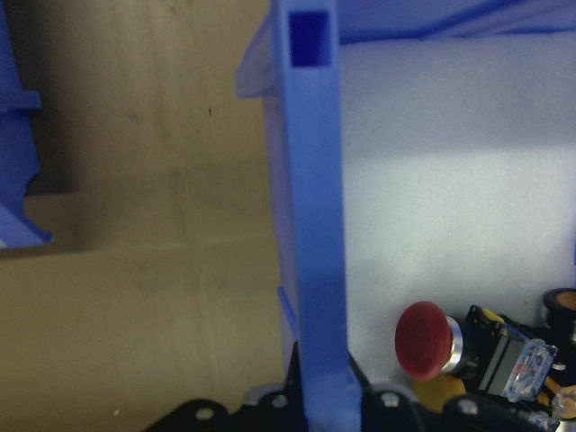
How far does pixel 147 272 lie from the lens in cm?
37.5

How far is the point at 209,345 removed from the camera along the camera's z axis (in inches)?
15.61

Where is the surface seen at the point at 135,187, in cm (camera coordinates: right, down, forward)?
(-13.4, -2.4, 35.6)

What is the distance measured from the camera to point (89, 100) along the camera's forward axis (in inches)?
13.24

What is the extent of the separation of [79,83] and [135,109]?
47mm

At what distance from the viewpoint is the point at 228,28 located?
12.92 inches

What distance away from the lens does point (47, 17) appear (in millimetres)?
320

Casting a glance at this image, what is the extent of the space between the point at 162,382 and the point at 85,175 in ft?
0.685

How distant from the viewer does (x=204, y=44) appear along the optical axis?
33.0 centimetres

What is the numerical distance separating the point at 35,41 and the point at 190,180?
0.159 metres

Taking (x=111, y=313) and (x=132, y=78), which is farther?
(x=111, y=313)

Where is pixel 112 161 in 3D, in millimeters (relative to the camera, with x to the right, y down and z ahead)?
(-151, -45, 349)

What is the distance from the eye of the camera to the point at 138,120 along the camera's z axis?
0.342m

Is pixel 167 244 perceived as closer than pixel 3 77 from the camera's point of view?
No

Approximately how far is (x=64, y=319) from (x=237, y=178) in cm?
20.8

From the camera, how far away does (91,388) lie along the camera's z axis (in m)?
0.402

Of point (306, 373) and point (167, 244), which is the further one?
point (167, 244)
